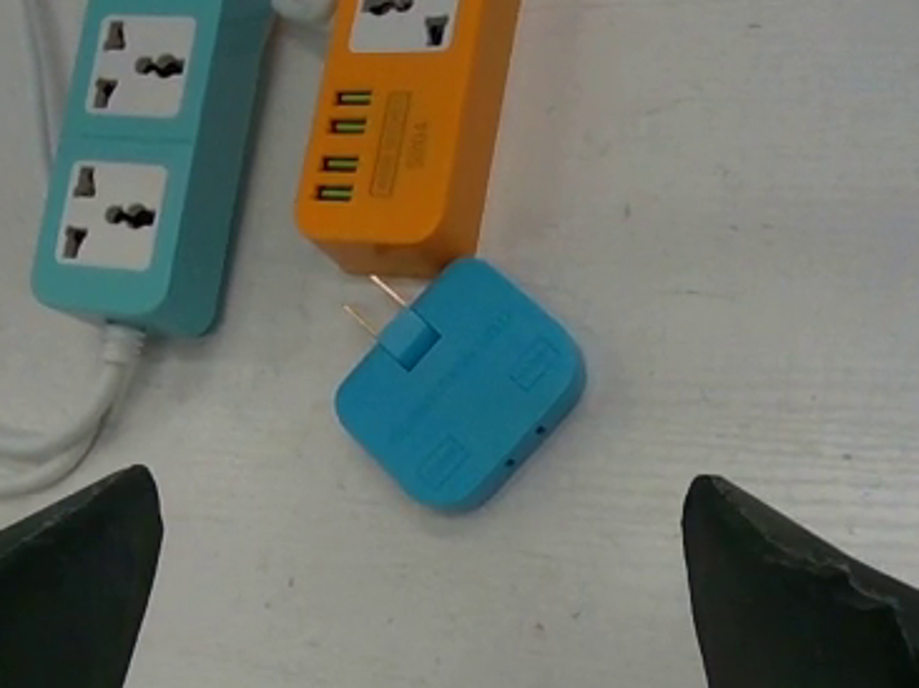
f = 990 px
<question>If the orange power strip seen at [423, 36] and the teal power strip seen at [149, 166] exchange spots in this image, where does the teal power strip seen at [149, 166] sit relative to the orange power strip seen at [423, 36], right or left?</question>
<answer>right</answer>
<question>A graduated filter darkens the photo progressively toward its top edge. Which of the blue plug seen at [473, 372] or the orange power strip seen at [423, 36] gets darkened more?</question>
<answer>the orange power strip</answer>
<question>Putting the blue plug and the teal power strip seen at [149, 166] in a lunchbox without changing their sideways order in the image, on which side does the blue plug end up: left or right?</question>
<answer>right</answer>
